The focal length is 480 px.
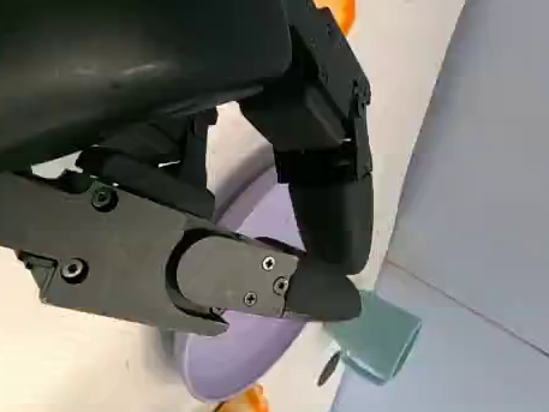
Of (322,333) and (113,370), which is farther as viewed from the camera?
(322,333)

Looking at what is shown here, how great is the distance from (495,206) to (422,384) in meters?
0.291

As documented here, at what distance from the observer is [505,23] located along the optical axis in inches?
18.15

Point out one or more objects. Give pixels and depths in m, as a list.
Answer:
- plate (226,356): 0.361 m

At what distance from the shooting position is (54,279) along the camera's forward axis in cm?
8.4

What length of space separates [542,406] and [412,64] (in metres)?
0.440

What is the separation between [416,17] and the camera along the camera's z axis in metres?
0.381

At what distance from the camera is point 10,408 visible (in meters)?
0.222

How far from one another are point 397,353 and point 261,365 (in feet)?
0.572

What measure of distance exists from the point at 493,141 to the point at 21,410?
48.1 centimetres

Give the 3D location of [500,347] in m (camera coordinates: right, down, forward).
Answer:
(0.276, 0.174, 0.568)

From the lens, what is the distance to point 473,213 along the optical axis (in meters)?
0.541

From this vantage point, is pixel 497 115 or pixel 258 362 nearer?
pixel 258 362

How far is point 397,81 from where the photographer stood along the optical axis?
406 millimetres

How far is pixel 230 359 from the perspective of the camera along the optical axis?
36.5 centimetres

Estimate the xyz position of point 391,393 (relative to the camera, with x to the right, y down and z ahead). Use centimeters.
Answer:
(17.4, 28.1, 70.5)

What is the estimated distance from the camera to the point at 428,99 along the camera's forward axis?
490 mm

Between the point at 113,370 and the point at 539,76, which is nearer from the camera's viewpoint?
the point at 113,370
